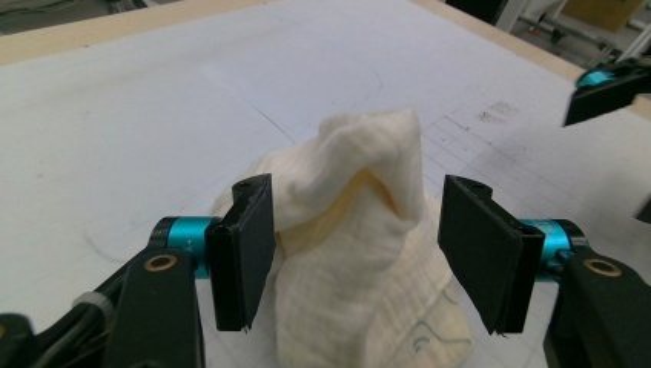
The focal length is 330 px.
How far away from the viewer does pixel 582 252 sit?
70mm

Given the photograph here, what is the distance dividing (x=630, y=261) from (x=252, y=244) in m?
0.278

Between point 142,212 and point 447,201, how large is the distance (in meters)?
0.178

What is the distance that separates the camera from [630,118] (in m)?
0.358

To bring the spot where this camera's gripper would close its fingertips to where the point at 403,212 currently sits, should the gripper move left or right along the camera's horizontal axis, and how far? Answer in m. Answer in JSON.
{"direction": "right", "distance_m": 0.020}

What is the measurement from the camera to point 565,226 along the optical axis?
0.255 ft

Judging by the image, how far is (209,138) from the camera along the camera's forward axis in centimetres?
24.8

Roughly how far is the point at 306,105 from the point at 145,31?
19.1cm

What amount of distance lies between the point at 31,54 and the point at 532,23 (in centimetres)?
248.7

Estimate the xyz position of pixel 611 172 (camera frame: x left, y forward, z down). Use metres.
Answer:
(-0.254, 0.293, -0.010)

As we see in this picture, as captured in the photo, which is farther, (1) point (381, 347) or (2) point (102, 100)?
(2) point (102, 100)

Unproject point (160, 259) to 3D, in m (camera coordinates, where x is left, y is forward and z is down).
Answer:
(0.033, 0.067, 0.015)

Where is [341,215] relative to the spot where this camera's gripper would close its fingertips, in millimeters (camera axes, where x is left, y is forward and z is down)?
(4, 11, 4)

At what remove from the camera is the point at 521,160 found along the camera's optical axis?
0.286 m

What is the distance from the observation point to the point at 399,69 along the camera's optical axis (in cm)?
35.7

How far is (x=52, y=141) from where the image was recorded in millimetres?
226

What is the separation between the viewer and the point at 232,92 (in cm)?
28.9

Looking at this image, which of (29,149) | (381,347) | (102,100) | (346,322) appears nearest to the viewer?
(346,322)

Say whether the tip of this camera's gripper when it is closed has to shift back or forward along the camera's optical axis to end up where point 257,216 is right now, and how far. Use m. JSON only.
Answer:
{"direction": "back", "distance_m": 0.029}

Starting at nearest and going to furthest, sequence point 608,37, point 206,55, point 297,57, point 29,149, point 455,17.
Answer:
point 29,149, point 206,55, point 297,57, point 455,17, point 608,37

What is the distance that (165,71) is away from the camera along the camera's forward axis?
0.295 meters

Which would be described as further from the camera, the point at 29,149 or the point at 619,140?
the point at 619,140

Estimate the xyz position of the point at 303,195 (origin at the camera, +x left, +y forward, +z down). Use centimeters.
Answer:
(0.8, 12.4, 0.4)

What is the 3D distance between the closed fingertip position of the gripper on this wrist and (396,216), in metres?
0.024

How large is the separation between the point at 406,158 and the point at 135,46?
312 millimetres

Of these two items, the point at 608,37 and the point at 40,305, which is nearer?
the point at 40,305

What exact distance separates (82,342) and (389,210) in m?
0.097
